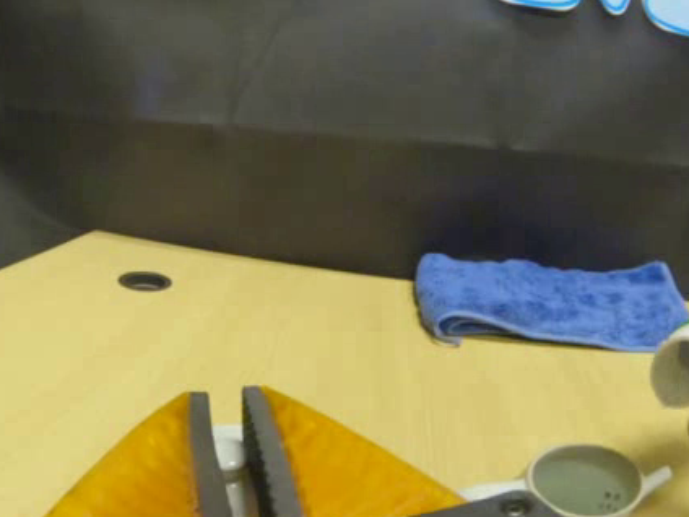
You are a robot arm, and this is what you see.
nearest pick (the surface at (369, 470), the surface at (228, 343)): surface at (369, 470)
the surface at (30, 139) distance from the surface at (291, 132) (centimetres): 36.9
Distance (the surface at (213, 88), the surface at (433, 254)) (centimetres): 36.3
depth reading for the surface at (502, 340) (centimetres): 50.6
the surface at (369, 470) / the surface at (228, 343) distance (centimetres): 34.6
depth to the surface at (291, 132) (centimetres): 59.8
